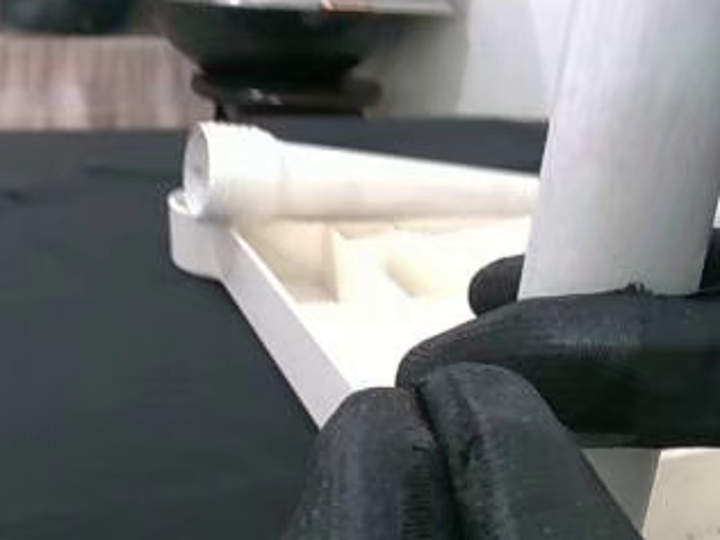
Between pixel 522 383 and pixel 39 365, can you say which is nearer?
pixel 522 383

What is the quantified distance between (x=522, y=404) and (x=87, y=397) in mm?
312

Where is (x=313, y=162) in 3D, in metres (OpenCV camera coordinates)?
(-0.023, -0.054, 0.471)

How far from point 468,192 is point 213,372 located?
18.6cm

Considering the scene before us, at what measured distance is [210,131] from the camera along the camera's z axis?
463mm

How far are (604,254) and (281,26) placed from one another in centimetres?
95.3

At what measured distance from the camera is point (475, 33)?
111.7 centimetres

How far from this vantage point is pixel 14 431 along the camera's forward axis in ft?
1.09

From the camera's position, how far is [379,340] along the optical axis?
0.33 meters

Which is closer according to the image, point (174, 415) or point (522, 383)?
point (522, 383)

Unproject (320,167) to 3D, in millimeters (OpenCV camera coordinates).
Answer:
(-20, -52, 471)

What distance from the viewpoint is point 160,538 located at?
28.3 cm

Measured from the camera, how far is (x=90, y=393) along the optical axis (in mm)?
362

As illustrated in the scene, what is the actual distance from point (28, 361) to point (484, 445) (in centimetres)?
34.9

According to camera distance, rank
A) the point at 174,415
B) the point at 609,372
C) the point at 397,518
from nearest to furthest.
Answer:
the point at 397,518 → the point at 609,372 → the point at 174,415

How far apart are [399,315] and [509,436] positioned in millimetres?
318

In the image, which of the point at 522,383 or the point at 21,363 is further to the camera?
the point at 21,363

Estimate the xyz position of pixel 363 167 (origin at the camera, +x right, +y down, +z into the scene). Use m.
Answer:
(0.002, -0.053, 0.483)

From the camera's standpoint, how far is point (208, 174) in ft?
1.49

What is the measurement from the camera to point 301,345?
13.10 inches

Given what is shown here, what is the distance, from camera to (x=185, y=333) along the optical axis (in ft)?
1.37

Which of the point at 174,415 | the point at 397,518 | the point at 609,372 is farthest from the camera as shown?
the point at 174,415

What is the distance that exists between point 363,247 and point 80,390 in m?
0.16
